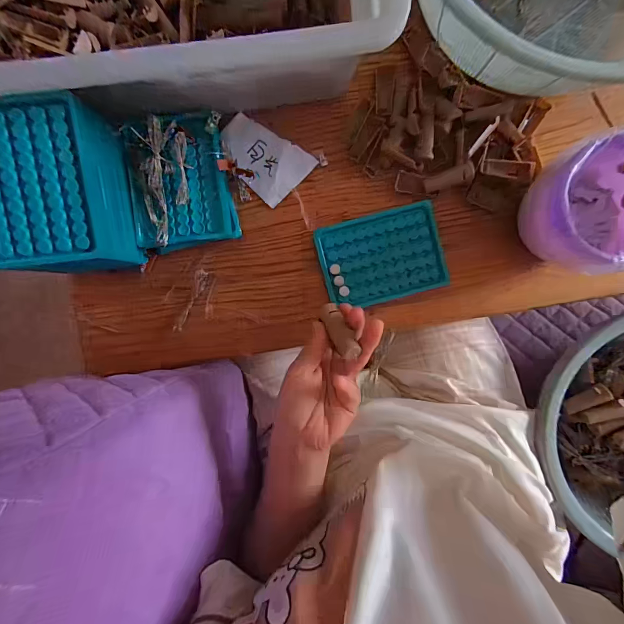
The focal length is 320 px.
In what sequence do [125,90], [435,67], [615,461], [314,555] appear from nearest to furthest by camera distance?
[314,555], [125,90], [435,67], [615,461]

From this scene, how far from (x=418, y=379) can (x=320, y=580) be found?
22.6 cm

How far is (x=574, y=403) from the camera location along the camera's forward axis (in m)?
0.38

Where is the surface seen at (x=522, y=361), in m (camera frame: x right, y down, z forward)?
(0.298, 0.070, 0.452)

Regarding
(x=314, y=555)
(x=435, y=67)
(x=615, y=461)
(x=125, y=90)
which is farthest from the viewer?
(x=615, y=461)

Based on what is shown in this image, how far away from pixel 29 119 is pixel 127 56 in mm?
94

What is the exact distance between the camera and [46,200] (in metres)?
0.26

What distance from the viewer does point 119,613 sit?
193mm

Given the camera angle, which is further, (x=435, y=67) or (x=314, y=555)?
(x=435, y=67)

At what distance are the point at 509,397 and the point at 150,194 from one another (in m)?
0.44

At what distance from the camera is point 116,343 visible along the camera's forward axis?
349 mm

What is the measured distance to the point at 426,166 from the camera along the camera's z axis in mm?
338

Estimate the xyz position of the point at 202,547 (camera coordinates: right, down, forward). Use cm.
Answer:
(-9.0, 19.4, 26.2)

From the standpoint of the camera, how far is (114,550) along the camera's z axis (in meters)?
0.20

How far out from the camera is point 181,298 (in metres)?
0.35

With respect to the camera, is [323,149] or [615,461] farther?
[615,461]

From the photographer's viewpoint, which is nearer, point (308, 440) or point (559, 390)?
point (308, 440)

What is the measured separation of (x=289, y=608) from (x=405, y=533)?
0.10 meters

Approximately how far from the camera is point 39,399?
0.864 ft

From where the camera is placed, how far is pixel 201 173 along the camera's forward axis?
33.1 cm

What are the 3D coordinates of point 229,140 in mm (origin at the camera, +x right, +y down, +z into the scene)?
(-89, -185, 343)

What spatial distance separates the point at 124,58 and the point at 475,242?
1.256 feet

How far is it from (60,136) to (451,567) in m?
0.43
